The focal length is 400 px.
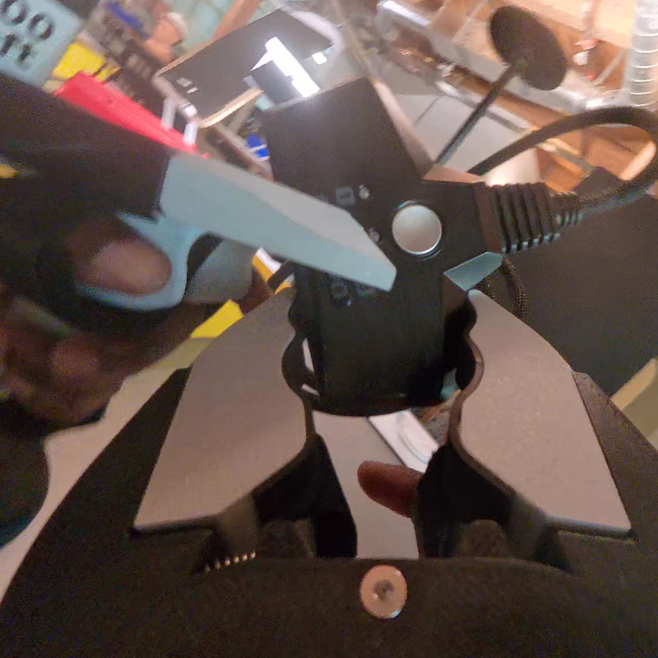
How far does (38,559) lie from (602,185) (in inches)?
32.43

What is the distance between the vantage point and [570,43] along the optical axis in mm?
3352

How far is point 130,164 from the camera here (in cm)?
9.1

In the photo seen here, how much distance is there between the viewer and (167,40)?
4572 millimetres

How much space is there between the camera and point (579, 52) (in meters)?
3.133

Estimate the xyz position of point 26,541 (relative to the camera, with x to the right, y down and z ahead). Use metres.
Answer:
(-0.162, 0.116, 0.248)

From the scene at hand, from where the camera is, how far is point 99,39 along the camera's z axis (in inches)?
157.42

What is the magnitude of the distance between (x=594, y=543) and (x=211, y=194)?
0.097 metres

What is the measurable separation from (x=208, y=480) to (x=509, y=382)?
63 mm

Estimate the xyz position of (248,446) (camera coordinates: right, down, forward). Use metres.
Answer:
(-0.014, 0.022, 0.077)

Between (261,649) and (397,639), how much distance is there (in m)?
0.015

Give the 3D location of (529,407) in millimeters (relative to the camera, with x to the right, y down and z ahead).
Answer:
(42, 16, 77)

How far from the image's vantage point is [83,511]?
69mm

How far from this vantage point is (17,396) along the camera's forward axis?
14.5cm

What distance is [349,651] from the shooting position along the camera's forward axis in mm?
46

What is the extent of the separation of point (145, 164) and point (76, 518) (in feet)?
0.223

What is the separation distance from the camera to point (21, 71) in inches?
6.03

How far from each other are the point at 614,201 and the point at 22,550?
1.079ft
